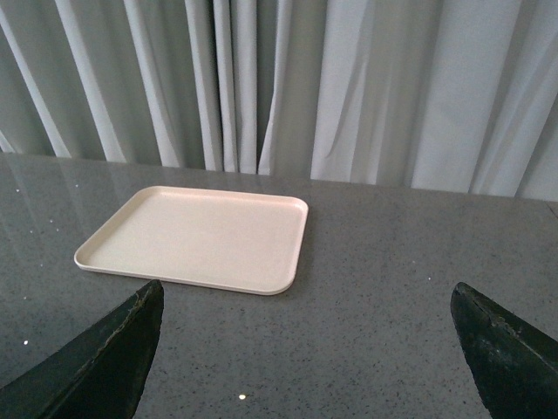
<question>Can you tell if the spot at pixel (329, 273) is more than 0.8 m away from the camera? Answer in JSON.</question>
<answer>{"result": false}</answer>
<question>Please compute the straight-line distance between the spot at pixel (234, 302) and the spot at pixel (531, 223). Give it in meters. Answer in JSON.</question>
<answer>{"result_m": 0.491}</answer>
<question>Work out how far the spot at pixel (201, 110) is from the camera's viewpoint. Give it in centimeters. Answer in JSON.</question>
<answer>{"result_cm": 65.1}</answer>
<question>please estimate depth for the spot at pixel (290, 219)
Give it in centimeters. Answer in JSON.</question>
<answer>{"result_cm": 56.8}</answer>
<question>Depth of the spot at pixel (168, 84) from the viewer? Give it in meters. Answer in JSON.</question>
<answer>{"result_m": 0.656}</answer>
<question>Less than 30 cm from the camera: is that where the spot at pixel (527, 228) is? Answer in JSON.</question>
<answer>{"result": false}</answer>
